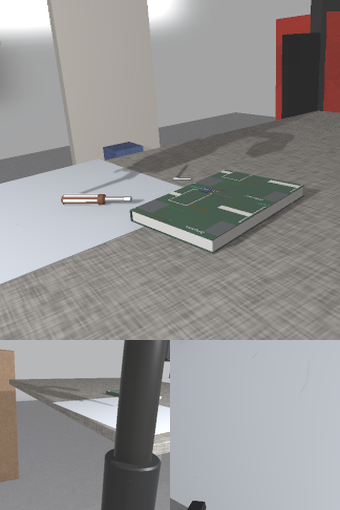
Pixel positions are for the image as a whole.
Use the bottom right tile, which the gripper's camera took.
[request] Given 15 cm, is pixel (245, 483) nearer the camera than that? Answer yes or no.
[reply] No.
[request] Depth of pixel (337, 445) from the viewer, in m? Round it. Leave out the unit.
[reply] 0.23
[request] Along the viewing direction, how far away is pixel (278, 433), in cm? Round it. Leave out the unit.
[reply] 23
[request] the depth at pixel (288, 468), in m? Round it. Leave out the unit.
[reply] 0.24
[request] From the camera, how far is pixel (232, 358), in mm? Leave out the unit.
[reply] 208
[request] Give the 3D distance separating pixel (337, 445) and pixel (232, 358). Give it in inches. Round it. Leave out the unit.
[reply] 5
